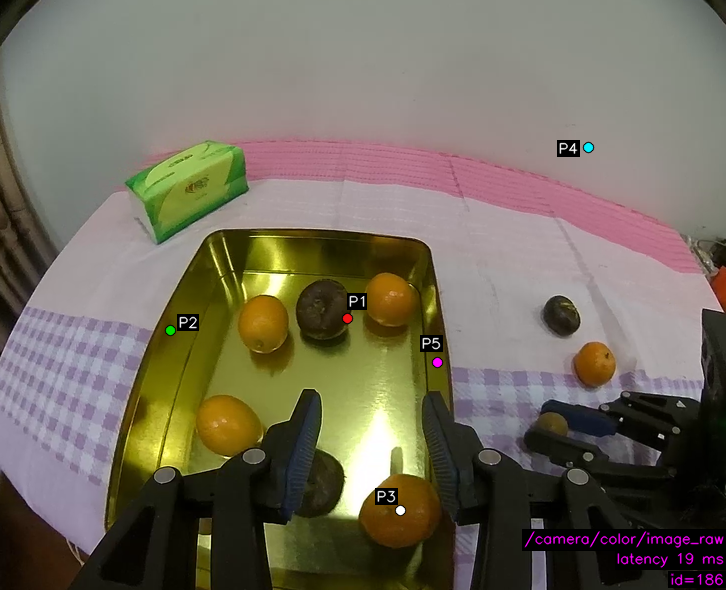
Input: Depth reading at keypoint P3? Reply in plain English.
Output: That's 10.0 cm.
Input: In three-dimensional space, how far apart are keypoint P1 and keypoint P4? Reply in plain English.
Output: Roughly 54.6 cm in a straight line.
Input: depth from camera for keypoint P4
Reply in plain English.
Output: 39.7 cm or so.
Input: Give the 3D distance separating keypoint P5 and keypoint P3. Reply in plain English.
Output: They're about 9.2 cm apart.
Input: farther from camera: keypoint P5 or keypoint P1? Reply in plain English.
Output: Keypoint P1 is deeper.
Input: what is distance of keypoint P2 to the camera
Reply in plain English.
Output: Around 17.2 cm.
